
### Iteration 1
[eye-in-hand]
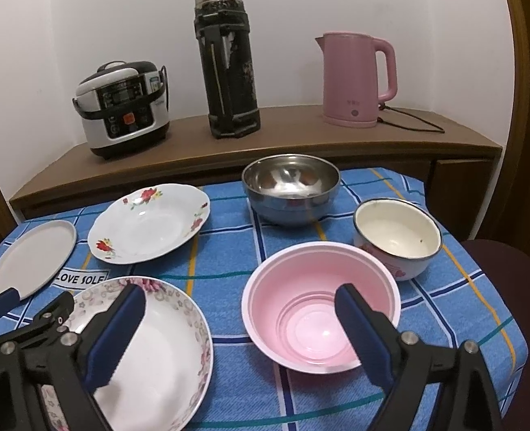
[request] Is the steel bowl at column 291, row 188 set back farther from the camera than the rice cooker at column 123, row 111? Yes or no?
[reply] No.

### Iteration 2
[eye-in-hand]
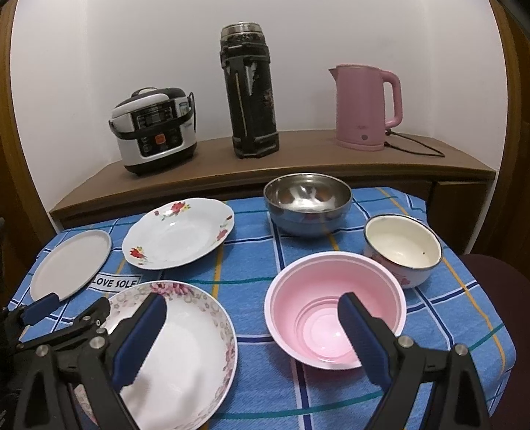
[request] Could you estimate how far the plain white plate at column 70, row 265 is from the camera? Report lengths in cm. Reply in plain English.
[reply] Looks like 29.2 centimetres.
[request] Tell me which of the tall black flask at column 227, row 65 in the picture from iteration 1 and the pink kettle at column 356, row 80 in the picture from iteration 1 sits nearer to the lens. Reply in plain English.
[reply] It looks like the tall black flask is nearer.
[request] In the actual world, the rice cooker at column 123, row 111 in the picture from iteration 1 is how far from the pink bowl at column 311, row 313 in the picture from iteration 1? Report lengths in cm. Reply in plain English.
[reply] It's about 49.0 centimetres.

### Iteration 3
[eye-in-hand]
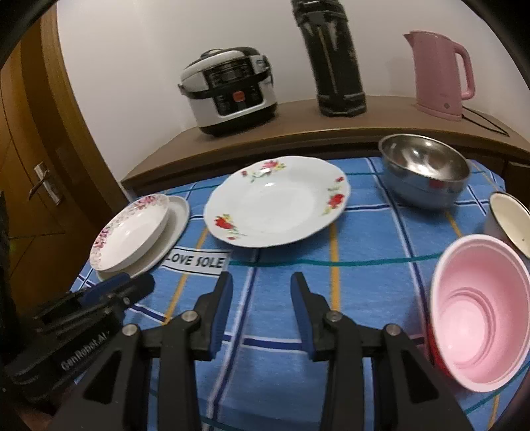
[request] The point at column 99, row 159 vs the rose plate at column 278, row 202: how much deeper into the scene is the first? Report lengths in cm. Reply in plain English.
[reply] 13.6 centimetres, approximately.
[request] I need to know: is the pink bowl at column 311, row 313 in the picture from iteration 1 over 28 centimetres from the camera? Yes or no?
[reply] No.

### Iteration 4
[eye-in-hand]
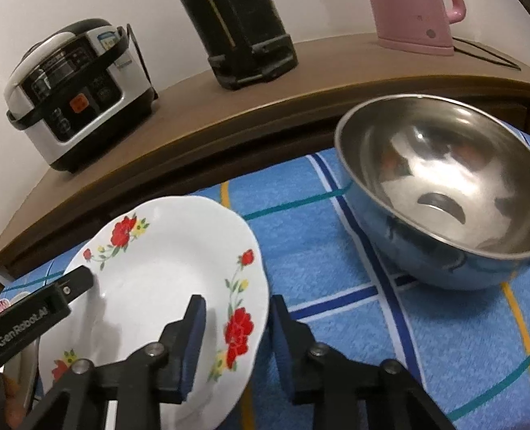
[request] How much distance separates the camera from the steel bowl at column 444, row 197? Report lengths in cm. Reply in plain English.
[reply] 12.2 centimetres.

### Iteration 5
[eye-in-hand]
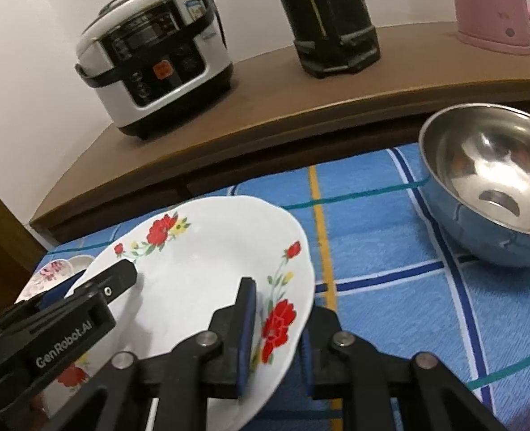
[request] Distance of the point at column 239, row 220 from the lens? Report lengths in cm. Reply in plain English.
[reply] Looks like 16.2 centimetres.
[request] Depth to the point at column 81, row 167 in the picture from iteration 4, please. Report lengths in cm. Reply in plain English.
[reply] Estimated at 28.8 centimetres.
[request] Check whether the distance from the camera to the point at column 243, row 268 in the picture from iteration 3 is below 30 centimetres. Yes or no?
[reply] Yes.
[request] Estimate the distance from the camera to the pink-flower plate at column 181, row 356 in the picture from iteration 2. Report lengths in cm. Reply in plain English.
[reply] Maybe 16.8 centimetres.
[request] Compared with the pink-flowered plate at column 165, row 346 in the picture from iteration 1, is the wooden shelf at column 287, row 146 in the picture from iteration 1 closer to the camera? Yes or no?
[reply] No.
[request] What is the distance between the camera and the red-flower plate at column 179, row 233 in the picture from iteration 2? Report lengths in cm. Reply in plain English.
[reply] Its depth is about 34.6 centimetres.
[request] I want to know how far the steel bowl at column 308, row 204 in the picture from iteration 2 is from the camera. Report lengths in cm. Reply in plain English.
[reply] Maybe 34.9 centimetres.
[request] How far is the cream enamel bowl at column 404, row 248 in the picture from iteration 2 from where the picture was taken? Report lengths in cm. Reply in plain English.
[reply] 26.1 centimetres, roughly.
